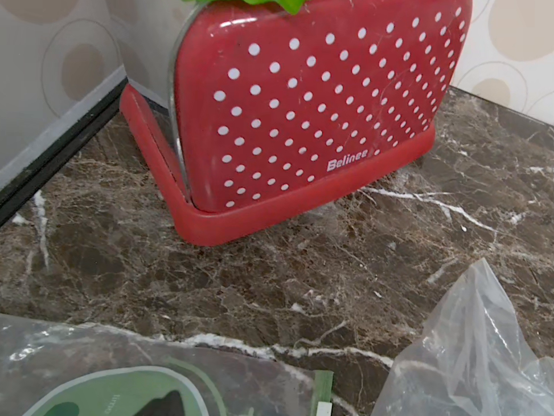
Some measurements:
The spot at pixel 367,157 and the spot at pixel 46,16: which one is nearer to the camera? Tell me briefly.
The spot at pixel 367,157.
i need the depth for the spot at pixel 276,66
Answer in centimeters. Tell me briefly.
Somewhere near 22.7 cm.
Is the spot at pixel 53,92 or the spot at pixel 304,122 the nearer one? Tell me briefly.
The spot at pixel 304,122, I think.
